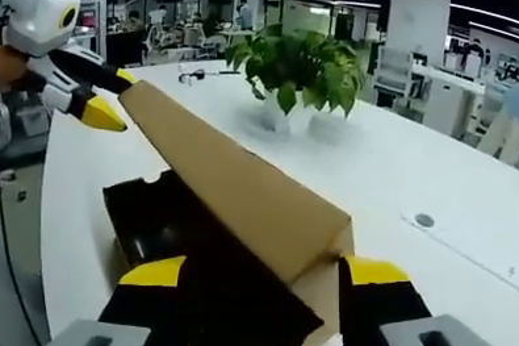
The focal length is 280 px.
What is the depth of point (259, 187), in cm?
13.8
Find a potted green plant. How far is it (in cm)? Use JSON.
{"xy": [301, 71], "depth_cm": 65.6}
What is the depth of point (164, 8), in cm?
575.9
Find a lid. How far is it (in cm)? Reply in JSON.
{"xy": [235, 176], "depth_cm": 14.6}
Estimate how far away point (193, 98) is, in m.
1.024
